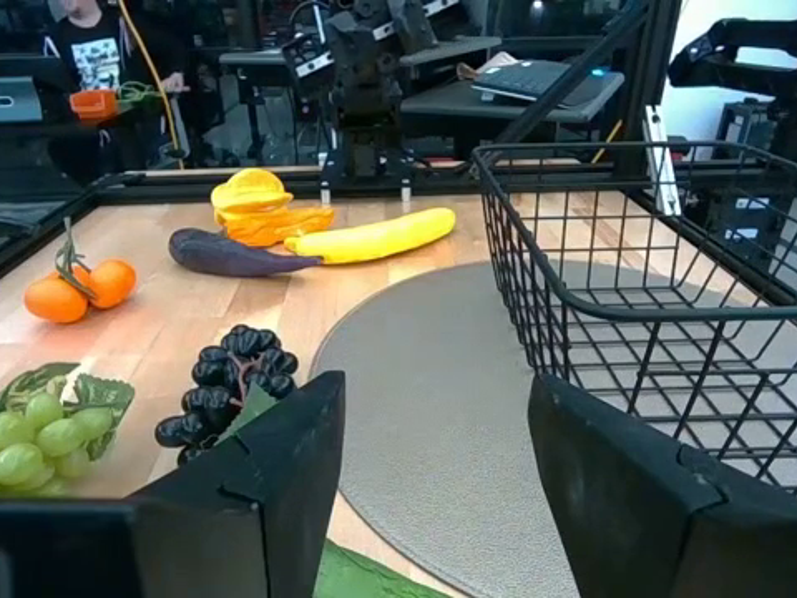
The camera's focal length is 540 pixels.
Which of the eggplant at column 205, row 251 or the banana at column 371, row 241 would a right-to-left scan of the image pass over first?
the banana
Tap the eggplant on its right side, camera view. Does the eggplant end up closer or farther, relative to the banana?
farther
